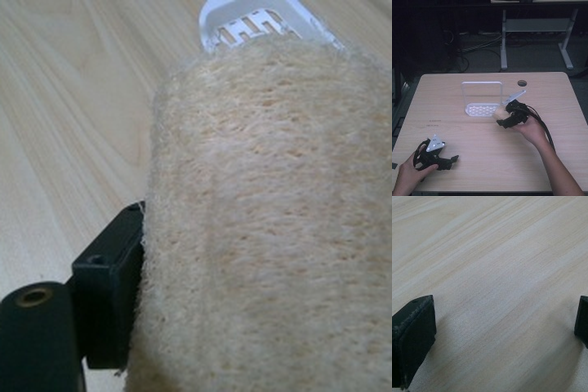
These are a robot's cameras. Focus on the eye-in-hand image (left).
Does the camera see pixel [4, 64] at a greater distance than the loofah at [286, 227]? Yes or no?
yes
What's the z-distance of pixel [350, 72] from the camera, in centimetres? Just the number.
6.7
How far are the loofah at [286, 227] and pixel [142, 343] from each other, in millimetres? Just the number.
36
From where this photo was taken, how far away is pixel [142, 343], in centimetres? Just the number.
7.0
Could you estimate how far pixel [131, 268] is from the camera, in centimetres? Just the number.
7.4
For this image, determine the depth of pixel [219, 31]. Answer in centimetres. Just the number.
22.9
